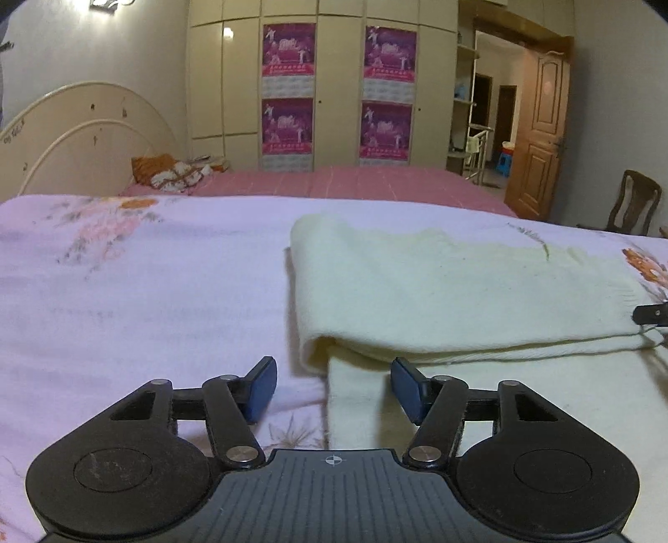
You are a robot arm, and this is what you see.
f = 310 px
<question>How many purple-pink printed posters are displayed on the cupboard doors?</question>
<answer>Four posters</answer>
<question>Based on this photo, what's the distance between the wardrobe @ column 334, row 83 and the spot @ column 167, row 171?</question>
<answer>4.4 feet</answer>
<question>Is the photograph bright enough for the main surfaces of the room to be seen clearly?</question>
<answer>Yes, the room is well lit and its main surfaces are clearly visible.</answer>
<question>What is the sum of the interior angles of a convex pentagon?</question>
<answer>The interior angles of a convex pentagon sum to 540 degrees.</answer>
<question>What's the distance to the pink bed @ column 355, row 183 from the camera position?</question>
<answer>4.7 feet</answer>
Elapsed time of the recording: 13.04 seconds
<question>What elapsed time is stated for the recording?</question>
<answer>13.04 seconds</answer>
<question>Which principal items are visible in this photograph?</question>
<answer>The view includes a folded cream cloth, a floral bed covering, a pink-covered bed, cream cupboards with posters, a wooden door, a chair and a black gripper.</answer>
